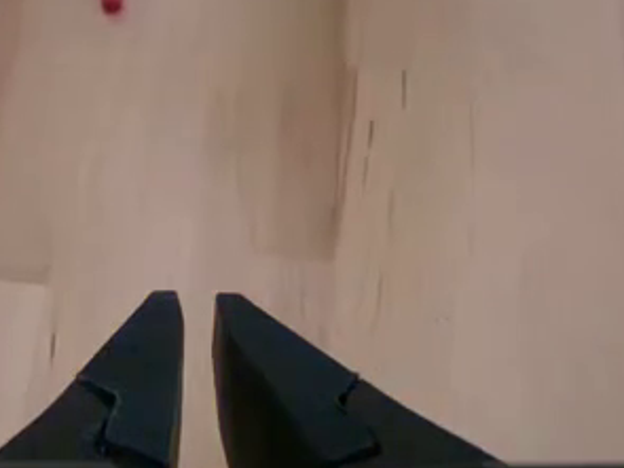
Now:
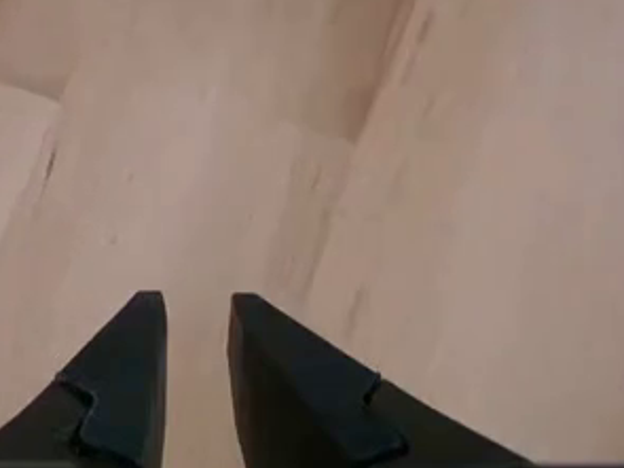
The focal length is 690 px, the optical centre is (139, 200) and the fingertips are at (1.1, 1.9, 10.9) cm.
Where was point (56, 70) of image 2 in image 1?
[38, 257]
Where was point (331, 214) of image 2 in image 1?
[327, 333]
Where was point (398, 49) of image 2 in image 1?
[350, 160]
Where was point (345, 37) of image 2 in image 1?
[297, 161]
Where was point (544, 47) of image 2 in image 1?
[489, 122]
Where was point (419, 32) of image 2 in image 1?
[367, 138]
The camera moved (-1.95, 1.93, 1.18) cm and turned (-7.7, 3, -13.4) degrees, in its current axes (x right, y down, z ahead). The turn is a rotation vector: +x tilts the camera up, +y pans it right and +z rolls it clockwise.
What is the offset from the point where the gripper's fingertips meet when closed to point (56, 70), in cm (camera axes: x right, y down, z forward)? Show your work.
Same point in image 1: (38, 257)
Lens distortion: small
Without the rotation = (38, 257) rotated by (7.7, -3, 13.4) degrees = (1, 136)
Disparity in y = 136 - 70 = 66 px
Pixels from centre = 136 - 200 = -64 px
Depth = (focal length * move down - pixels from centre * move ahead) / disparity = (690 * 1.93 - (-64) * 1.18) / 66 = (1331.7 - (-75.52)) / 66 = 1407.22 / 66 = 21.3 cm
Right of the camera = (x - centre x) * depth / focal length = (56 - 139) * 21.3 / 690 = -2.6 cm
Down from the camera = (y - centre y) * depth / focal length = (70 - 200) * 21.3 / 690 = -4.0 cm
From the fingertips = (right, down, depth) - fingertips = (-2.6, -4.0, 21.3) - (1.1, 1.9, 10.9) = (-3.7, -5.9, 10.4) cm
If I closed now, would that point be between the fingertips? no
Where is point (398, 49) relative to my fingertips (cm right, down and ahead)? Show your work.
Same point in image 1: (350, 160)
Lens distortion: small
Without the rotation = (350, 160) rotated by (7.7, -3, 13.4) degrees = (328, 114)
Disparity in x = 328 - 398 = -70 px
Pixels from centre = 328 - 139 = 189 px
Depth = (focal length * move right - pixels from centre * move ahead) / disparity = (690 * (-1.95) - 189 * 1.18) / (-70) = (-1345.5 - 223.02) / (-70) = -1568.52 / (-70) = 22.4 cm
Right of the camera = (x - centre x) * depth / focal length = (398 - 139) * 22.4 / 690 = 8.4 cm
Down from the camera = (y - centre y) * depth / focal length = (49 - 200) * 22.4 / 690 = -4.9 cm
From the fingertips = (right, down, depth) - fingertips = (8.4, -4.9, 22.4) - (1.1, 1.9, 10.9) = (7.3, -6.8, 11.5) cm
If I closed now, would that point be between the fingertips? no
